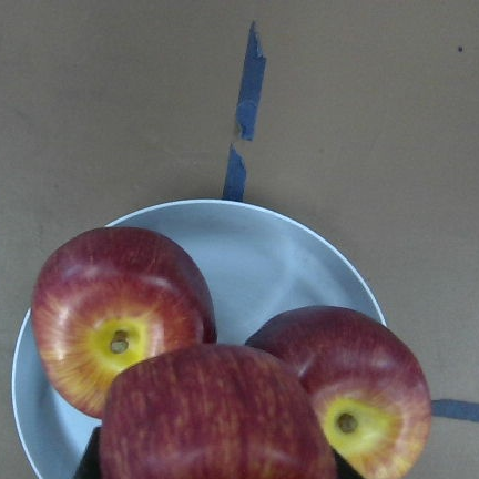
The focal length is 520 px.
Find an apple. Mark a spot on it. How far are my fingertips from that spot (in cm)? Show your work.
Where the fingertips would meet: at (205, 453), depth ≈ 16.0 cm
Apple: at (213, 446), depth ≈ 10.9 cm
Forward = object depth - fingertip depth = 10.9 - 16.0 = -5.1 cm
Right of the fingertips ≈ -0.2 cm
Down from the fingertips ≈ -2.0 cm
Distance = √(forward² + right² + down²) = √((-5.1)² + (-0.2)² + (-2.0)²) = 5.5 cm
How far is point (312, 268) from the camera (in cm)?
24.6
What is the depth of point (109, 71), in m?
0.243
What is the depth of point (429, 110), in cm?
24.2
